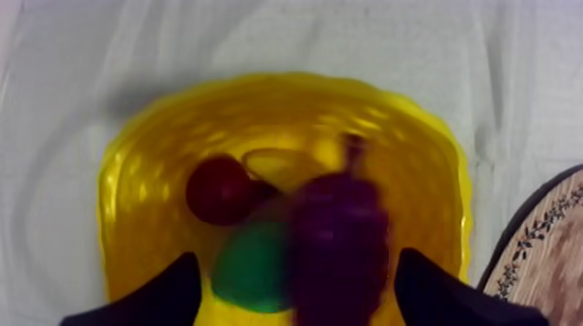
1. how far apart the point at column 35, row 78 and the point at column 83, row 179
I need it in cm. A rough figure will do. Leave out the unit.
15
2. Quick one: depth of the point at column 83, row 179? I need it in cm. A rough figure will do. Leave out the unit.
29
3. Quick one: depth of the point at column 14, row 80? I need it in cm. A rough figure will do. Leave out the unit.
30
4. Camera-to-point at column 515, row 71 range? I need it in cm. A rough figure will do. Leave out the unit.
25
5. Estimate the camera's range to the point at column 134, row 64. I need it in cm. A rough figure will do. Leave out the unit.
29
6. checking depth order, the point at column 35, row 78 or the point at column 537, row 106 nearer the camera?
point at column 537, row 106
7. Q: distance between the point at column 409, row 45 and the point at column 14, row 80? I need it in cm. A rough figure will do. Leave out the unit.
44
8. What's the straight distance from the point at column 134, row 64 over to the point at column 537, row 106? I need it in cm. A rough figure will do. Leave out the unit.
38
